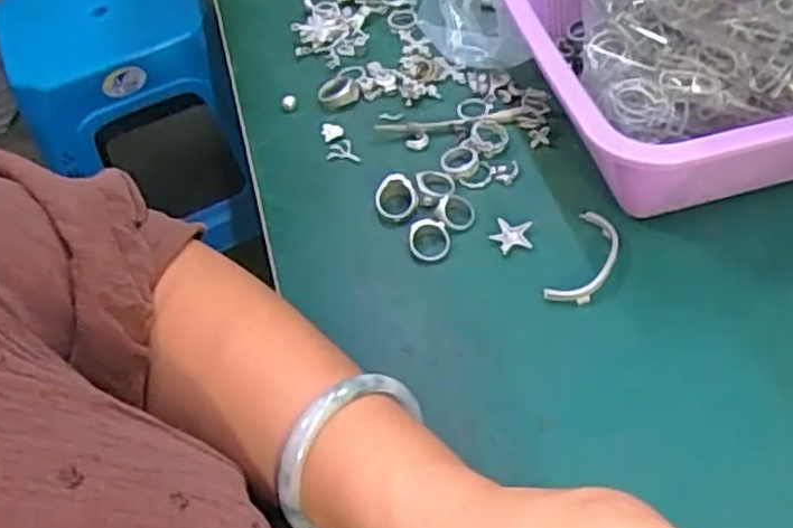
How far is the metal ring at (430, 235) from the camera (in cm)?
44.0
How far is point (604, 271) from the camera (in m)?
0.419
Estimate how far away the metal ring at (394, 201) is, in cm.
45.8
